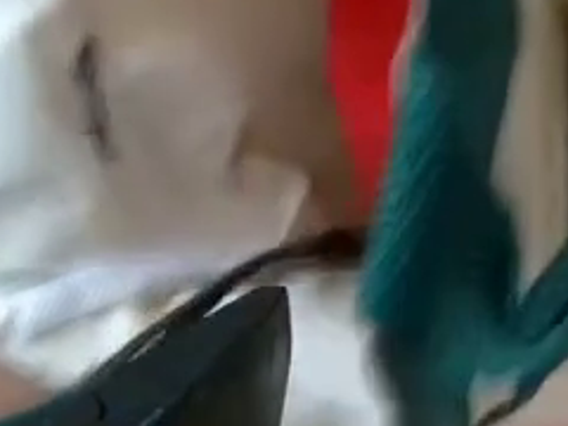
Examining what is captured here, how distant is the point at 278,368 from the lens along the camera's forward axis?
0.333ft

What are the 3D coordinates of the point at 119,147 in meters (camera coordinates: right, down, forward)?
(-0.034, -0.014, 0.176)

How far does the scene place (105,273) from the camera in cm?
16.6

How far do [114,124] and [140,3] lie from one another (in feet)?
0.095

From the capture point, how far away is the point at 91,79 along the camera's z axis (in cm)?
17.2

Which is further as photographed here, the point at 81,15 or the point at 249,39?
the point at 249,39

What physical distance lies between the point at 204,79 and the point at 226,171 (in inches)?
0.91

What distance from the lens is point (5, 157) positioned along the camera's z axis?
0.524 feet

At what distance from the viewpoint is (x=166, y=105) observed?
0.607 feet

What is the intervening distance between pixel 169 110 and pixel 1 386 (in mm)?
288

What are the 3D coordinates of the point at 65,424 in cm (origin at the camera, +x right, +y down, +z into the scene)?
(-1.8, 1.8, 7.2)

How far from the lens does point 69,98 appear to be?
0.168m

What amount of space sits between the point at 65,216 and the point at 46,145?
0.014 meters

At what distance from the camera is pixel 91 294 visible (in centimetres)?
16.3

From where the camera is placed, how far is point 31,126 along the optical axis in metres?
0.162

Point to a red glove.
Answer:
(363,5)
